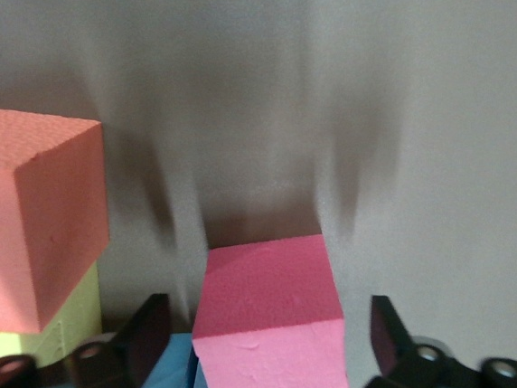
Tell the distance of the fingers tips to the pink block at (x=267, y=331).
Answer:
1.6 in.
